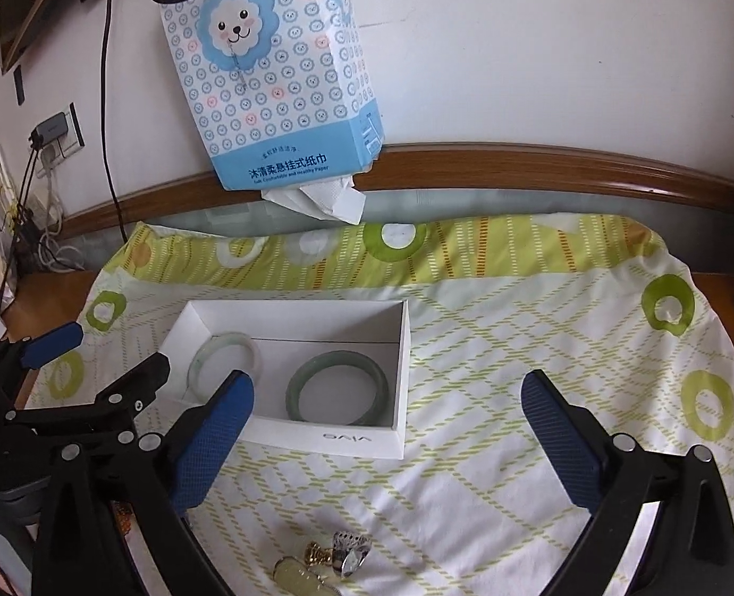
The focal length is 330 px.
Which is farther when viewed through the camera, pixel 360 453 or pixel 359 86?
pixel 359 86

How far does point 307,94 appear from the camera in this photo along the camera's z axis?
211 mm

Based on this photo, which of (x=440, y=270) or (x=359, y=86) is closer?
(x=359, y=86)

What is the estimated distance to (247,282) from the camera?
1.106ft

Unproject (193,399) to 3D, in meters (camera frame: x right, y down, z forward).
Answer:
(-0.141, 0.083, 0.230)

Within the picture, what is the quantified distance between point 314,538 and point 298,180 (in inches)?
10.61

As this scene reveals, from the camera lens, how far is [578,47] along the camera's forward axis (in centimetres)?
19.2

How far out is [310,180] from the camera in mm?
269

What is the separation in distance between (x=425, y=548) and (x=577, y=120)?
1.236 ft

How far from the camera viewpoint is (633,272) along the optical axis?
0.785 feet

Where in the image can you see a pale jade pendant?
(310, 583)

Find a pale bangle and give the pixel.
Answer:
(229,340)

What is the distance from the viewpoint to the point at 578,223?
27.4cm

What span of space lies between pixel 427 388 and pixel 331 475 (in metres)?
0.086

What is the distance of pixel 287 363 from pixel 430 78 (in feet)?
0.929

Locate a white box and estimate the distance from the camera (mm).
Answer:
[304, 307], 233 mm

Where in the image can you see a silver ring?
(352, 545)

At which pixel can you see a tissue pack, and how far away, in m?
[272, 84], 0.206 m

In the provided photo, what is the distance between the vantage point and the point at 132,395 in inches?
4.57

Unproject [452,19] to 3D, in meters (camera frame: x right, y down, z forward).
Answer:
(0.073, -0.252, 0.209)

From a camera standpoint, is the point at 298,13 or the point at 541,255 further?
the point at 541,255

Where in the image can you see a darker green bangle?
(336, 357)

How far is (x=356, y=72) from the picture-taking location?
0.744 feet
